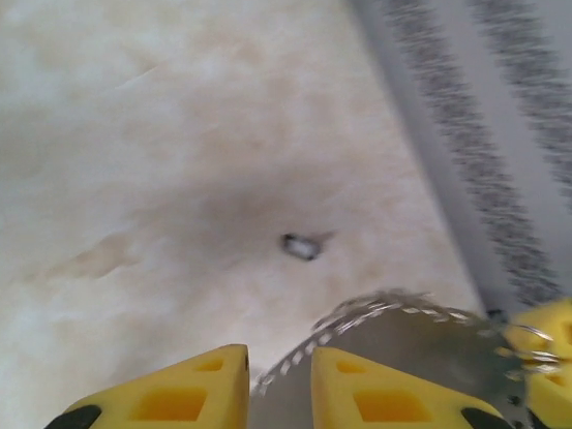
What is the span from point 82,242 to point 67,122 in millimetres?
98

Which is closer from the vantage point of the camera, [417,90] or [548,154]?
[548,154]

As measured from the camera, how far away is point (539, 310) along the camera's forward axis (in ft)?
0.59

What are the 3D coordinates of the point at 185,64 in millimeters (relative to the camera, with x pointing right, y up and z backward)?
(-105, 157, -425)

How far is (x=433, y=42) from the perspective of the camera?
0.76 m

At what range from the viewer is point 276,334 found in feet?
1.24

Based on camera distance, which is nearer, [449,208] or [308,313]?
[308,313]

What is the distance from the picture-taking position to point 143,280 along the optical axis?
309mm

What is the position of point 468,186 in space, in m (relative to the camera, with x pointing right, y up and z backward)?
(0.337, 0.052, -0.758)

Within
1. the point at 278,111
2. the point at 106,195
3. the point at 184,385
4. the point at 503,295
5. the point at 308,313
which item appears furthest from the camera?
the point at 503,295

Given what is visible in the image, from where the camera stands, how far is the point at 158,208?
13.44 inches

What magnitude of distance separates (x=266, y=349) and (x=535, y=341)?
0.24 m

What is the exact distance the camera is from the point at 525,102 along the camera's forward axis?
67.8 cm

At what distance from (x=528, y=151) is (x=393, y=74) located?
289 millimetres

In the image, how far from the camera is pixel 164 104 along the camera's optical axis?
0.39 metres

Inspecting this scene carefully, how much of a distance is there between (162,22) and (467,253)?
65.3 centimetres

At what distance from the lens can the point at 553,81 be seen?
648 millimetres

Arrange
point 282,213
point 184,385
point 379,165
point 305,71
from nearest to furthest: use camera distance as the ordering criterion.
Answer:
point 184,385 → point 282,213 → point 305,71 → point 379,165

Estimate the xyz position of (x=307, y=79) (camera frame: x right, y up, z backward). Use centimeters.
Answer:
(3.1, 19.3, -58.1)

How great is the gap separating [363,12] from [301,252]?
24.42 inches

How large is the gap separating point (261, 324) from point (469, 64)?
0.62m

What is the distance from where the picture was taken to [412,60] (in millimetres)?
788

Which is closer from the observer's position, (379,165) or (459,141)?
(379,165)
